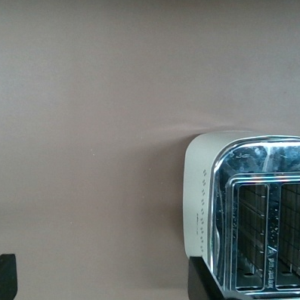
Would you say the toaster located at (258, 216) lies more than 200 millimeters from where the camera is?
a) No
b) Yes
b) Yes
How far away does the surface at (291, 259) sit from the point where this was shot?
a) 239 millimeters
b) 409 millimeters
b) 409 millimeters
Checking: how far is the surface at (226, 7) from my camera right now?
a) 899 millimeters
b) 2716 millimeters
c) 517 millimeters
d) 1562 millimeters
c) 517 millimeters
Could you estimate how far the surface at (94, 102) is from the camera?
a) 509 millimeters
b) 111 millimeters
c) 237 millimeters
a) 509 millimeters
Depth of the surface at (158, 7) from the viewer?
a) 1822 millimeters
b) 504 millimeters
c) 265 millimeters
d) 958 millimeters
b) 504 millimeters
Would the surface at (88, 135) be more than 400 millimeters from the camera in this shot?
a) No
b) Yes
b) Yes
